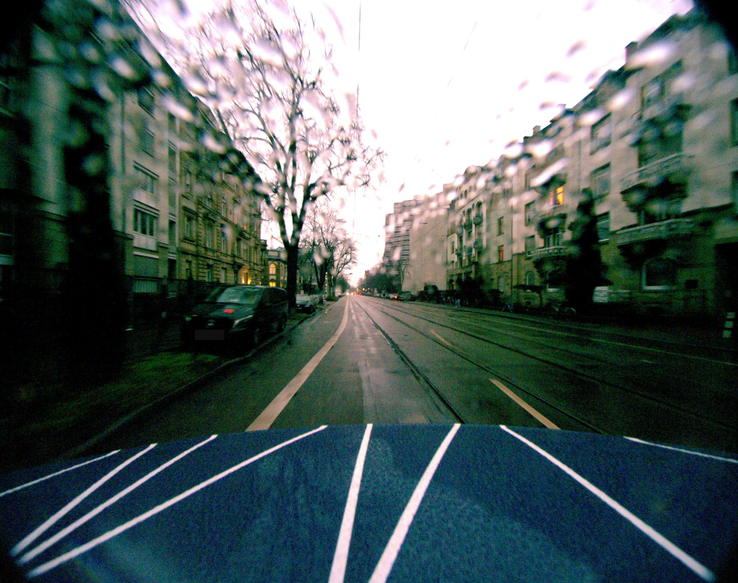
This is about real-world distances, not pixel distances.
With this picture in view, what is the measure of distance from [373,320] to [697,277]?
56.0ft

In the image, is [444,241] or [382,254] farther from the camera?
[382,254]

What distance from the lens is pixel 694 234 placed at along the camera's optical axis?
1359 cm

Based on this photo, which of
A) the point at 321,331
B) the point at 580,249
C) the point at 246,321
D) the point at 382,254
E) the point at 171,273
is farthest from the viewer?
the point at 382,254

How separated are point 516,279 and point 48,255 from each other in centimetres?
3477

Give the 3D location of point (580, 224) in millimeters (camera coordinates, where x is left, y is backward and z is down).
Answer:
(-11910, -14711, -3970)

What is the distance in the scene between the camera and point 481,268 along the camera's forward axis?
112 feet

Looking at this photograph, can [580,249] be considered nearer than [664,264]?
Yes

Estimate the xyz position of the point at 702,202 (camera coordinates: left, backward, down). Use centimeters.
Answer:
(-1707, -1333, -471)

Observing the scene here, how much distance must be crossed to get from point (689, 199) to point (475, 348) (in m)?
16.6

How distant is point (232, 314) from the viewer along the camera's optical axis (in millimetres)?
7158

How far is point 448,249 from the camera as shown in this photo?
160 feet

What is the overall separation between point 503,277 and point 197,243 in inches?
1287

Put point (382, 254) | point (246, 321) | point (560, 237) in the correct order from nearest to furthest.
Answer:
point (246, 321) < point (560, 237) < point (382, 254)

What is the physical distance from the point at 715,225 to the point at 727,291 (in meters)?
3.38

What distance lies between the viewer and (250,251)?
3544 centimetres

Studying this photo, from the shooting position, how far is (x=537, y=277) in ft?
84.1

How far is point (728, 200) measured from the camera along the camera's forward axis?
41.5ft

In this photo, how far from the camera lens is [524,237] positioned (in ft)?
90.4

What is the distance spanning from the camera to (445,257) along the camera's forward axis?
54.8 metres

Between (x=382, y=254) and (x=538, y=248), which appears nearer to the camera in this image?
(x=538, y=248)

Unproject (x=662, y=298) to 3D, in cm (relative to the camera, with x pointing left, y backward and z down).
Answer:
(-1682, -1494, 22)

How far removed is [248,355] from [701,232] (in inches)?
862
